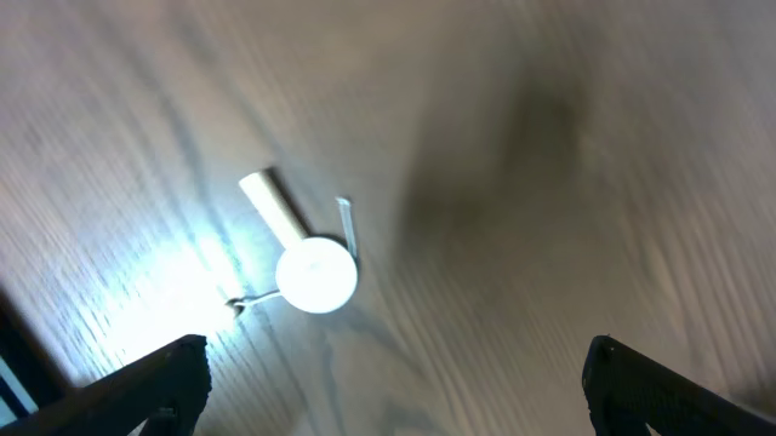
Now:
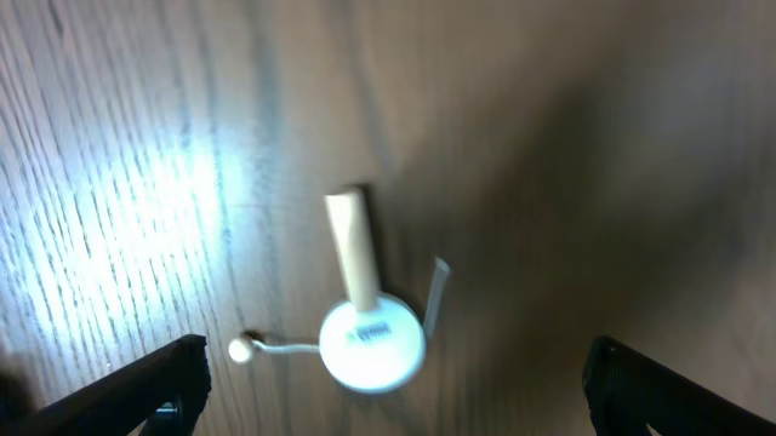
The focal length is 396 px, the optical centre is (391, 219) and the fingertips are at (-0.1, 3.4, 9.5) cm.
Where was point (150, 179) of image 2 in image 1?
[129, 217]
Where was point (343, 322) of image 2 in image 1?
[289, 266]
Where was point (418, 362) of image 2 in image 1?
[356, 277]
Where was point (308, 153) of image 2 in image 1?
[222, 161]
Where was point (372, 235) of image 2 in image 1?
[284, 198]
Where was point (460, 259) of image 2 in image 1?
[356, 194]
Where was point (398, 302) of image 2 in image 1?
[323, 238]
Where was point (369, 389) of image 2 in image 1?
[329, 310]
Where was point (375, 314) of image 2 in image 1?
[308, 252]
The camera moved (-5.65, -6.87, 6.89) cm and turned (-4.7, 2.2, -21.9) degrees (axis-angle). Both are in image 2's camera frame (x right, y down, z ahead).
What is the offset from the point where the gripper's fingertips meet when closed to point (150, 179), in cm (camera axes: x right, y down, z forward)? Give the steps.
In image 1: (129, 217)
Lens distortion: small
With the camera's turn undone = (129, 217) rotated by (4.7, -2.2, 21.9) degrees = (130, 80)
Parallax in y = 80 − 179 = -99 px
Pixels from centre = 80 − 219 = -139 px
Depth = (focal length × move down − pixels from centre × move ahead) / parallax = (396 × (-6.87) − (-139) × 6.89) / (-99) = (-2720.52 − (-957.71)) / (-99) = -1762.81 / (-99) = 17.8 cm
Right of the camera = (x − centre x) × depth / focal length = (150 − 391) × 17.8 / 396 = -10.8 cm
Down from the camera = (y − centre y) × depth / focal length = (179 − 219) × 17.8 / 396 = -1.8 cm
Offset = (right, down, depth) − fingertips = (-10.8, -1.8, 17.8) − (-0.1, 3.4, 9.5) = (-10.7, -5.2, 8.3) cm
Between the fingers? no
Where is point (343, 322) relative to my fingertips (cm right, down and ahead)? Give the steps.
In image 1: (289, 266)
Lens distortion: small
With the camera's turn undone = (289, 266) rotated by (4.7, -2.2, 21.9) degrees = (269, 190)
Parallax in y = 190 − 322 = -132 px
Pixels from centre = 190 − 219 = -29 px
Depth = (focal length × move down − pixels from centre × move ahead) / parallax = (396 × (-6.87) − (-29) × 6.89) / (-132) = (-2720.52 − (-199.81)) / (-132) = -2520.71 / (-132) = 19.1 cm
Right of the camera = (x − centre x) × depth / focal length = (343 − 391) × 19.1 / 396 = -2.3 cm
Down from the camera = (y − centre y) × depth / focal length = (322 − 219) × 19.1 / 396 = 5.0 cm
Offset = (right, down, depth) − fingertips = (-2.3, 5.0, 19.1) − (-0.1, 3.4, 9.5) = (-2.2, 1.6, 9.6) cm
Between the fingers? no
